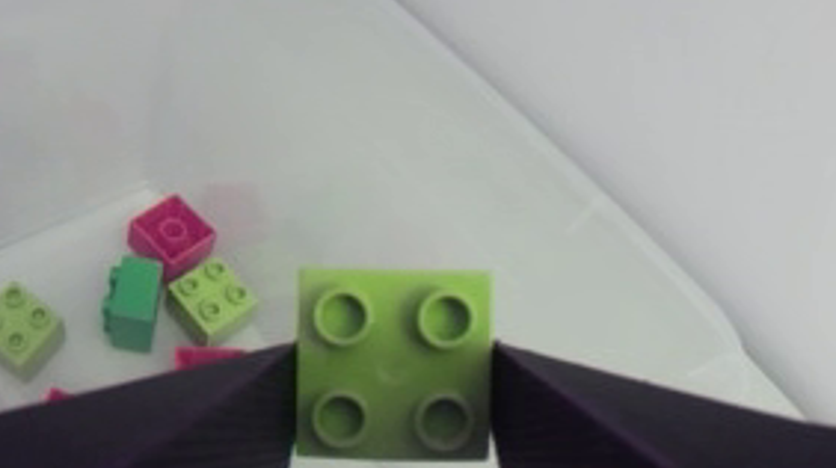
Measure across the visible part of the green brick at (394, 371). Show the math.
True size ~ 2.9 cm
Opposite edges: (393, 460), (396, 271)
Apparent size = sqrt((396 - 393)**2 + (460 - 271)**2) = 189 px
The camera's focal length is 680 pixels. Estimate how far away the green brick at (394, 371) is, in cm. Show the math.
Depth = focal length * true size / apparent size = 680 * 2.9 / 189 = 10.4 cm
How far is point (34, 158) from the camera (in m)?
0.28
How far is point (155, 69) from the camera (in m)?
0.30
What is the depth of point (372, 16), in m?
0.22
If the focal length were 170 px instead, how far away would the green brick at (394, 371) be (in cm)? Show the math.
Depth = focal length * true size / apparent size = 170 * 2.9 / 189 = 2.6 cm
